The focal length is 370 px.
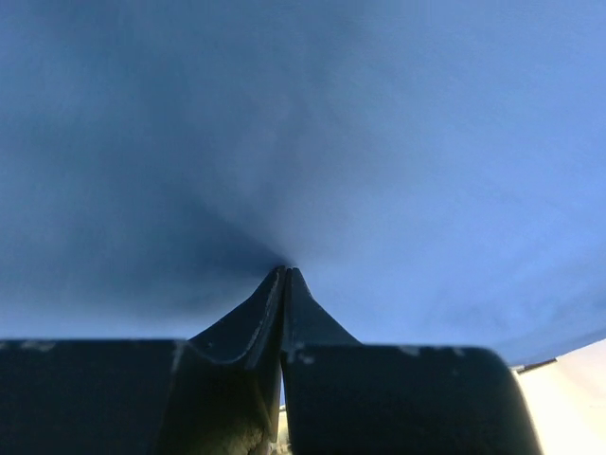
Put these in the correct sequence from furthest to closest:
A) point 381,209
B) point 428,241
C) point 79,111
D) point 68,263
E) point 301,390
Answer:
point 428,241, point 381,209, point 68,263, point 79,111, point 301,390

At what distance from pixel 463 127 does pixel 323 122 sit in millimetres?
46

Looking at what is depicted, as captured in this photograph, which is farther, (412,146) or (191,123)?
(412,146)

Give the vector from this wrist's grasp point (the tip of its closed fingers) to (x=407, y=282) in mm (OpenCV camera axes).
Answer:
(59, 9, 39)

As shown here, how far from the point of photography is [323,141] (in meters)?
0.101

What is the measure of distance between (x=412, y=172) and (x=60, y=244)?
10.8 cm

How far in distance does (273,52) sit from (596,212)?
19.0 cm

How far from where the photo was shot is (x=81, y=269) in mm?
113

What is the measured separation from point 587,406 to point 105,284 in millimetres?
971

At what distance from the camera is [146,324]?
5.83 inches

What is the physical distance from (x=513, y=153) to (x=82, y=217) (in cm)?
13.7

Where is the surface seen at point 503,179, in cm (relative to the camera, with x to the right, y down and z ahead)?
(7.6, -2.0, 13.9)

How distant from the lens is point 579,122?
0.406ft

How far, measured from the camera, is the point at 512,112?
11.2 cm

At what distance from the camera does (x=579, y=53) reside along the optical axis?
0.100 m

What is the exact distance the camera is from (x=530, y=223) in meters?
0.175

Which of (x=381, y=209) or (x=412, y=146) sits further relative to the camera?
(x=381, y=209)

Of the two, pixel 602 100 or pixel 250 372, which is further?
pixel 602 100

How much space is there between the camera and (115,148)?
8.4 centimetres

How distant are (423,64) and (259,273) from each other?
0.294ft

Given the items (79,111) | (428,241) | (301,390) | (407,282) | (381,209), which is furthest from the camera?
(407,282)

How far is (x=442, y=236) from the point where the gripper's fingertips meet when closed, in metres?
0.069

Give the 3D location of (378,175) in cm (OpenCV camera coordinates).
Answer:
(2.5, -1.8, 11.8)

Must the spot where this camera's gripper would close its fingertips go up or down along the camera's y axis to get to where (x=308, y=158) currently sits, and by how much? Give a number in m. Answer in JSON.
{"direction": "up", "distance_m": 0.037}

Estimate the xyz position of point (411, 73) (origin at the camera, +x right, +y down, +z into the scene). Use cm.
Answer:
(2.7, -3.9, 9.1)

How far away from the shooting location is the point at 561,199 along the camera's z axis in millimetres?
164

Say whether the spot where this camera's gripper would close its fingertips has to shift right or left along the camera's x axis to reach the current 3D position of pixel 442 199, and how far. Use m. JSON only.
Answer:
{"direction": "right", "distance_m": 0.058}
